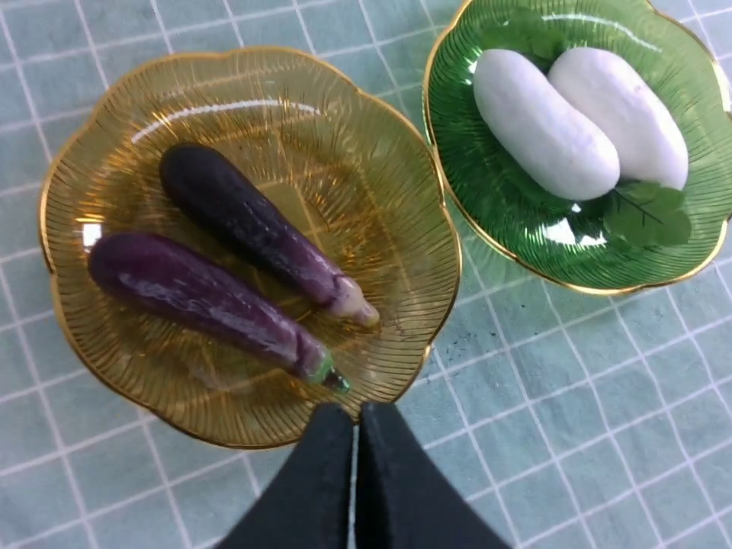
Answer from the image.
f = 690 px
Operator: depth from camera for the spot at [723, 371]
Say it as you would aloud.
Robot: Fifty-one centimetres
Operator: How far does the camera sit from the spot at [67, 365]? Say it as you would aloud.
Robot: Forty centimetres
Operator: Straight-line distance, the spot at [278, 459] to the spot at [562, 419]? Say it as you would aloud.
Robot: Nineteen centimetres
